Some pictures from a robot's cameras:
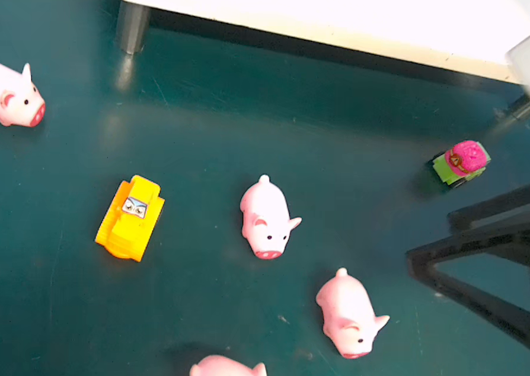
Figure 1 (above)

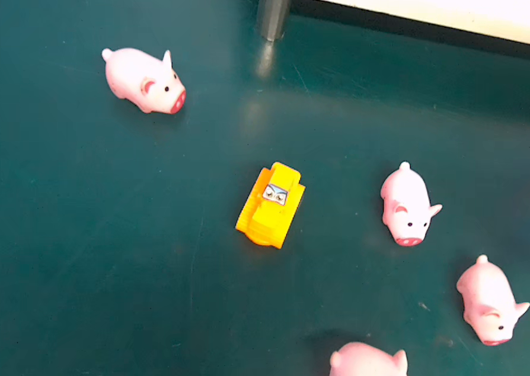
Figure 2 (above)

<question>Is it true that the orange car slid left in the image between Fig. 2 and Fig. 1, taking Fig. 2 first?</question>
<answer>yes</answer>
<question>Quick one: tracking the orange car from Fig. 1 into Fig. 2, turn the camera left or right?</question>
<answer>right</answer>
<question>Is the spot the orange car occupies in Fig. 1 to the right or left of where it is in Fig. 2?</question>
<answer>left</answer>
